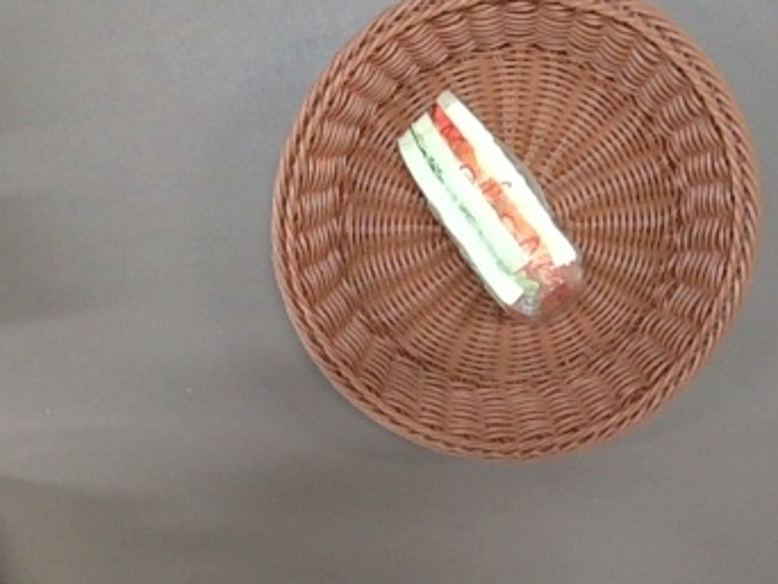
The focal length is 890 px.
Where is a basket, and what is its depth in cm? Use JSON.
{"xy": [342, 255], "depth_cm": 58.1}
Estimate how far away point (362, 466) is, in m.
0.63
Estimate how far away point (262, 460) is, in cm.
63.3
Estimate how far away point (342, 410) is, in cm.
62.2
